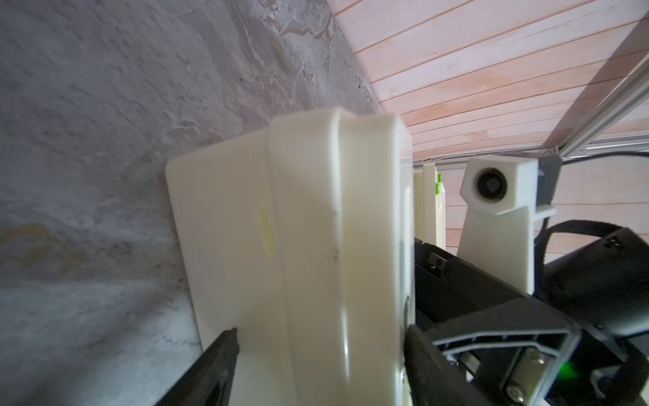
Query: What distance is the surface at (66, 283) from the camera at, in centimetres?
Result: About 8 centimetres from the camera.
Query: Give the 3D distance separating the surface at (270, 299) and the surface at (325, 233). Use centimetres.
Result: Approximately 3 centimetres.
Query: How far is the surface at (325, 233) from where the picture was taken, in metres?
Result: About 0.07 metres.
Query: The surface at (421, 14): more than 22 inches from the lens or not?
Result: No
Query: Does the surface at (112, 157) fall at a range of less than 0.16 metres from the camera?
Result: Yes
